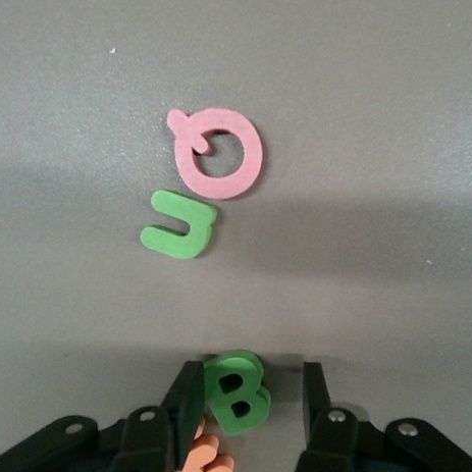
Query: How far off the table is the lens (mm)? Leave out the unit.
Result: 155
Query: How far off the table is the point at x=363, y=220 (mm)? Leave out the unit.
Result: 0
